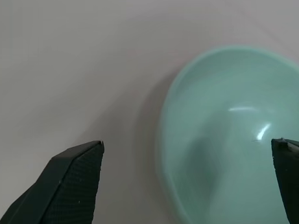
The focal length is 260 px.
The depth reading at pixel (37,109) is 161 mm.
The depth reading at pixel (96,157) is 94 mm.
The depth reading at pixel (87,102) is 172 mm.
